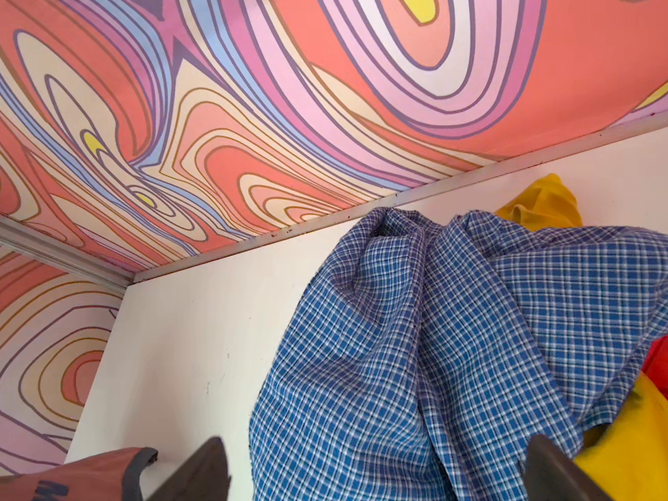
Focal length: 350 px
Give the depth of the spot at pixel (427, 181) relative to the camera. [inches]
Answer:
19.0 inches or so.
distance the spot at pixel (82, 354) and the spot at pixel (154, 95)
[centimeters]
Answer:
About 54.8 centimeters.
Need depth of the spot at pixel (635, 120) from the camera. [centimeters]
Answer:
35.5 centimeters, roughly.
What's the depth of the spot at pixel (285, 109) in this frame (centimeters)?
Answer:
Roughly 42.4 centimeters.
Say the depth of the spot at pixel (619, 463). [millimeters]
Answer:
It's about 169 millimeters away.
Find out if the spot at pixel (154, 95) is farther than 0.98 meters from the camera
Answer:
No
